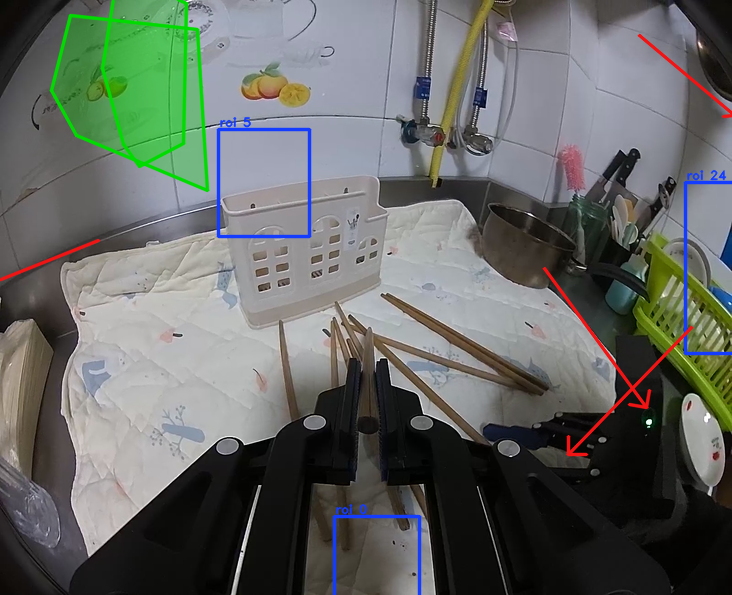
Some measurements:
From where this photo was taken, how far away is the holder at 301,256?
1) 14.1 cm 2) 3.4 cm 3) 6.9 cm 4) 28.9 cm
4
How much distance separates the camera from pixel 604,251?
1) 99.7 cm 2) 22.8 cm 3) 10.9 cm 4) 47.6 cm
4
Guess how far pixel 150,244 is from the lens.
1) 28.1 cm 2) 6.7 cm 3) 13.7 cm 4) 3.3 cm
1
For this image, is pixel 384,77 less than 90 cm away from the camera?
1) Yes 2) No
1
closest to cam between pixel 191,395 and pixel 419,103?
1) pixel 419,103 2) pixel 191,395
2
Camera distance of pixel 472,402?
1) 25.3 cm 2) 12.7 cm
1
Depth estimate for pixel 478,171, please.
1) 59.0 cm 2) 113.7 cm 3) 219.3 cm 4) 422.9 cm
1
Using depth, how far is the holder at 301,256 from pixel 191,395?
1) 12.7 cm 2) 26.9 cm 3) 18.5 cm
3
